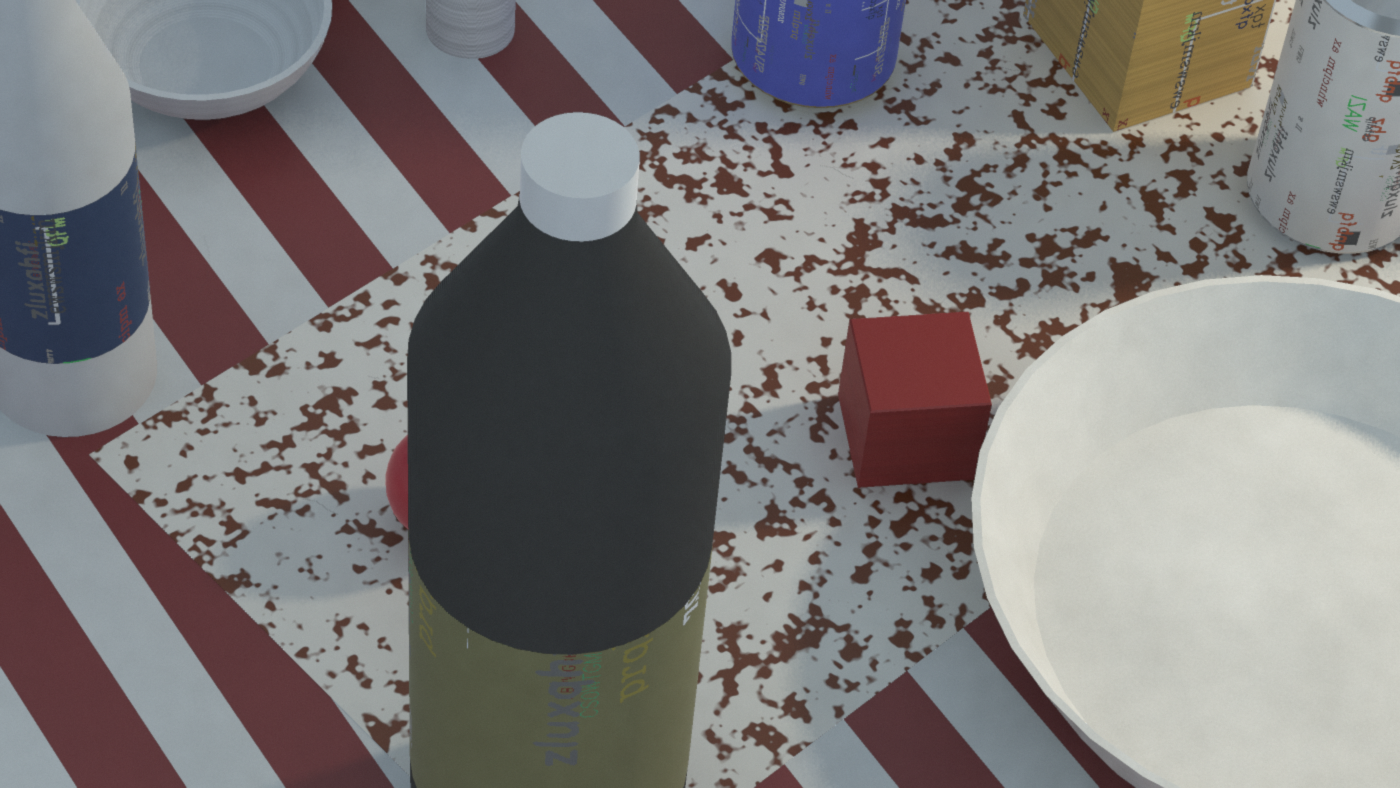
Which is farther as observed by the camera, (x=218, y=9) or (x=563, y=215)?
(x=218, y=9)

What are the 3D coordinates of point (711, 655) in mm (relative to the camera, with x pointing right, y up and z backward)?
(4, -89, -1104)

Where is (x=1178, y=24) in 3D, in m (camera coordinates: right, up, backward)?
(0.183, 0.141, -1.243)

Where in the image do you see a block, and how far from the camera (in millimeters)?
[913, 399], 1126 millimeters

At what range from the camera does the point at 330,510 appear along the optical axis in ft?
3.72

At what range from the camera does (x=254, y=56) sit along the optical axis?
126.7cm

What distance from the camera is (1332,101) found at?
3.881 ft

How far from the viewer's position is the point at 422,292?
47.24 inches

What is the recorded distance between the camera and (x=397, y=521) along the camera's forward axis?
1132 millimetres

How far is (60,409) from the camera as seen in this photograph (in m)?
1.14

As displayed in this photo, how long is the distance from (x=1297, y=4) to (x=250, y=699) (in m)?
0.45

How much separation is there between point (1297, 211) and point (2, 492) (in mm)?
490

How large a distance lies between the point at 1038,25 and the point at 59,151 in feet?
1.44

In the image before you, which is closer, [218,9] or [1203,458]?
[1203,458]

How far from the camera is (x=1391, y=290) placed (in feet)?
4.04

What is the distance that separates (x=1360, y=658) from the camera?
1.11 meters

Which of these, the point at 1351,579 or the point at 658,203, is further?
the point at 658,203

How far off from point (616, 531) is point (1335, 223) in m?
0.45
